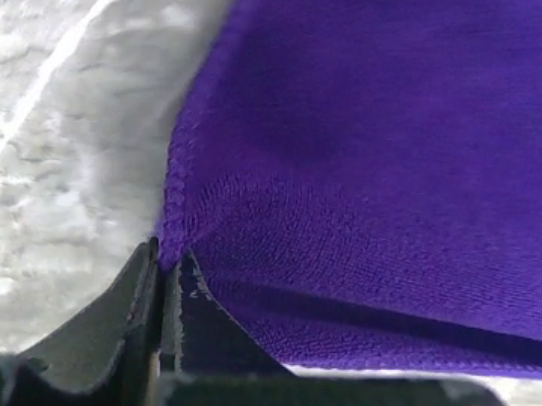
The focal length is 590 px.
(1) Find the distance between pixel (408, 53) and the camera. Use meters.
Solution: 0.165 meters.
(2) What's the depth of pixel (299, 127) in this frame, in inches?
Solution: 6.7 inches.
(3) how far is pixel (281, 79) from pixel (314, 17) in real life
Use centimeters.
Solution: 1.8 centimeters.
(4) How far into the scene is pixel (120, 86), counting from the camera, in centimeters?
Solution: 14.8 centimeters.
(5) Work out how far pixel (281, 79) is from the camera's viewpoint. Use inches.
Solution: 6.3 inches.
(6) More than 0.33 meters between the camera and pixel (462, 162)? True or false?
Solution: False.
